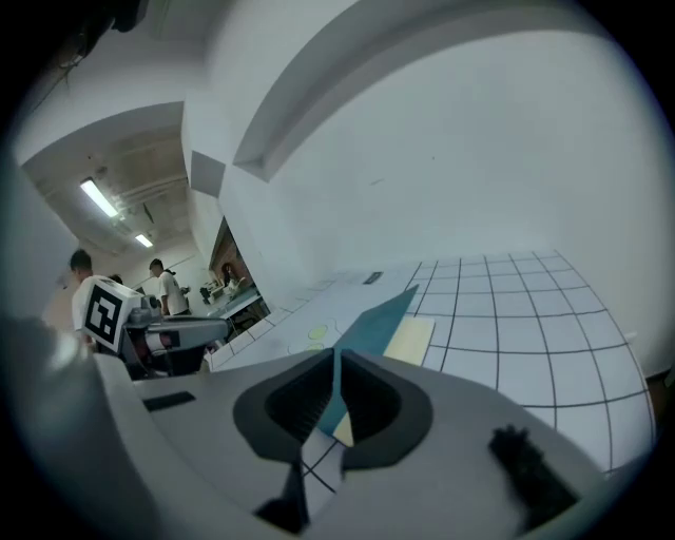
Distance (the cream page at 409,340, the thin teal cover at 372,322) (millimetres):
83
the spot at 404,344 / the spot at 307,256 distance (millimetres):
688
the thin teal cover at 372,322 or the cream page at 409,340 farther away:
thin teal cover
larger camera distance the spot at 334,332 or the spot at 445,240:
spot at 445,240
